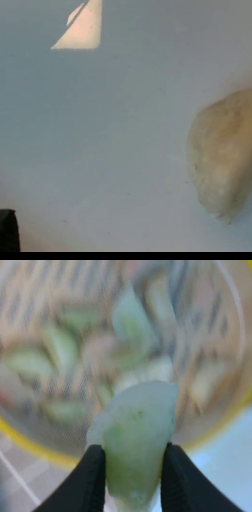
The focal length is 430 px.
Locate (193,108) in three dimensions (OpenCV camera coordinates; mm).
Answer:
(29, -8, 188)

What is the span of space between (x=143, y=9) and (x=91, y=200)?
0.307 ft

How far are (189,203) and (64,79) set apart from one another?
0.08 metres

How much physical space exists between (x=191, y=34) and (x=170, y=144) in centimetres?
4.9

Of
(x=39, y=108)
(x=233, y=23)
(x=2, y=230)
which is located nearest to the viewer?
(x=2, y=230)

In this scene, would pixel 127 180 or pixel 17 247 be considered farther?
pixel 127 180

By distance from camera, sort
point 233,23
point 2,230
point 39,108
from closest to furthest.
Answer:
1. point 2,230
2. point 233,23
3. point 39,108

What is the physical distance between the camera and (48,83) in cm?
21.0

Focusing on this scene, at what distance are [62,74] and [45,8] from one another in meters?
0.03

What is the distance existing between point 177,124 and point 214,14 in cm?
4.9

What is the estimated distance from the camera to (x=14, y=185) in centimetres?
22.5

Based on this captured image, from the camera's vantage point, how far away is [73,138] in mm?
210

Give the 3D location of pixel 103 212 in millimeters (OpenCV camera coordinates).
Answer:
(-11, 42, 212)

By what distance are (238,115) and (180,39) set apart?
0.04m

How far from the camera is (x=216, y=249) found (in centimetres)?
19.5

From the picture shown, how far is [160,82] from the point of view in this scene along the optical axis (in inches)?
7.53

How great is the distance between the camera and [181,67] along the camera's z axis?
0.613 feet

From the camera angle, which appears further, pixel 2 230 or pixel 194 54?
pixel 194 54

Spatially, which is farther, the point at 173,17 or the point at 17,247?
the point at 173,17

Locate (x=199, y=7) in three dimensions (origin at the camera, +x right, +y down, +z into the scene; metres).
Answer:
(0.030, -0.049, 0.180)

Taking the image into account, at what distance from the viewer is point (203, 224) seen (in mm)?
196

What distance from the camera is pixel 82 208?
0.706ft

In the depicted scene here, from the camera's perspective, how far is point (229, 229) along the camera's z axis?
192 mm
